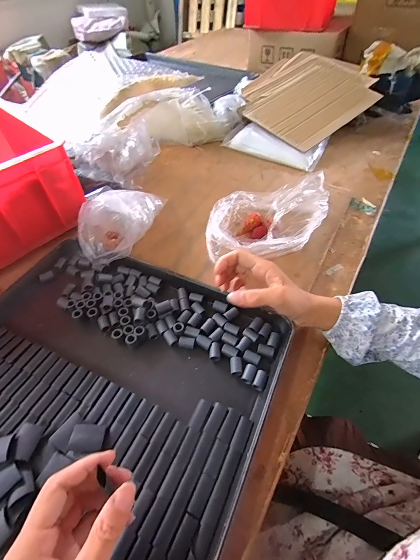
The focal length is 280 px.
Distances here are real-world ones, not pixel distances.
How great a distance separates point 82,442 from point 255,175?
57.1 cm

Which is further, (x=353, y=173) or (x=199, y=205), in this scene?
(x=353, y=173)

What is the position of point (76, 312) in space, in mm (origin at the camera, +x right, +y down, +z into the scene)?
(-183, 45, 384)

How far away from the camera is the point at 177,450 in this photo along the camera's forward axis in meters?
0.284

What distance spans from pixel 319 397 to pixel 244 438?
956 millimetres

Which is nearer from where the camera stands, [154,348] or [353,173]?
[154,348]

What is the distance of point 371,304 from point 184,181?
449 millimetres

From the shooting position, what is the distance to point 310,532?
377mm

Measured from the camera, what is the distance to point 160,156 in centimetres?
68.1

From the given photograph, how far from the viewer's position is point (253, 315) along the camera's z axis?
39.4 cm

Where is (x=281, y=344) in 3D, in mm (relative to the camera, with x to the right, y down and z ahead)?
(91, 82, 358)

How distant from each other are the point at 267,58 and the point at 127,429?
130.7 centimetres

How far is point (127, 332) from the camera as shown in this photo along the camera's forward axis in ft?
1.194

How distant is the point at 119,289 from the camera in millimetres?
414

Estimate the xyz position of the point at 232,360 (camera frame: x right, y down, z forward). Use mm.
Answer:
(28, 99, 345)

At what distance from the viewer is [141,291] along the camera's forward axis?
0.413 meters

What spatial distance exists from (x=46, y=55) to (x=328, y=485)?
133.3 centimetres

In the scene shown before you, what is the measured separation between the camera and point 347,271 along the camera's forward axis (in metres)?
0.468

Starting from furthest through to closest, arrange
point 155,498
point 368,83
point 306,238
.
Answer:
point 368,83 > point 306,238 > point 155,498

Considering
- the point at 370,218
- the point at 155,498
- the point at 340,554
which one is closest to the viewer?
the point at 155,498

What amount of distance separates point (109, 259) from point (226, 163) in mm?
405

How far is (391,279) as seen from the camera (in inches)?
59.95
